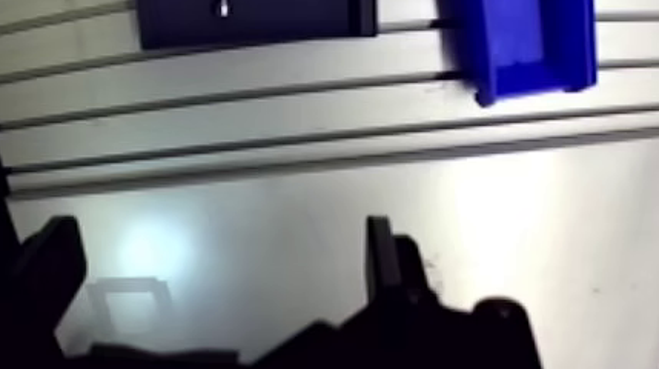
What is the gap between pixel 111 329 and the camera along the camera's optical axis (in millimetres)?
645

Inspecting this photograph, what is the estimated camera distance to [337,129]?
564mm

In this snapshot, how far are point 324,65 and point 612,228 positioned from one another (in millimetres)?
366

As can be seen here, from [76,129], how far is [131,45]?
10.8cm

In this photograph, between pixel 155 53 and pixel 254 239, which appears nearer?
pixel 155 53

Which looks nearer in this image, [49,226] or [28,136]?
[49,226]

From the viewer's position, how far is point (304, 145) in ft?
1.88

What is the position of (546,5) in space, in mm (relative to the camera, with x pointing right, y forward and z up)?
(205, 512, 168)

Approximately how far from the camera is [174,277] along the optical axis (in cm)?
61.5

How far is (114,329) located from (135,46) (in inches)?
13.08

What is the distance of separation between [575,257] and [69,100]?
0.56 meters

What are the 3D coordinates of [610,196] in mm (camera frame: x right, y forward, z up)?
(306, 591, -15)

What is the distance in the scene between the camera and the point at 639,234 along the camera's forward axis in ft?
2.01

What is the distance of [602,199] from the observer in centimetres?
59.3

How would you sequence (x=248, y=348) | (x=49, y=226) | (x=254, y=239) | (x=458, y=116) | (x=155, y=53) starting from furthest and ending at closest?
(x=248, y=348) > (x=254, y=239) > (x=458, y=116) > (x=155, y=53) > (x=49, y=226)

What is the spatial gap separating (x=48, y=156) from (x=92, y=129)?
0.06 m

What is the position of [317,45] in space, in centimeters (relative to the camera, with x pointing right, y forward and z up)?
(-1.1, 52.8, 12.7)

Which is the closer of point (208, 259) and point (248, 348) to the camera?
point (208, 259)

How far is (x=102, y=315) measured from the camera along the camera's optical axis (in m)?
0.64

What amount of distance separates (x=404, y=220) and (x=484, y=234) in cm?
8.9

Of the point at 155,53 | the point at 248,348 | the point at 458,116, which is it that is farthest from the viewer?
the point at 248,348

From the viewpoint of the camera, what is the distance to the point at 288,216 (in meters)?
0.59

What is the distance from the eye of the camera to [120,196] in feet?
1.88
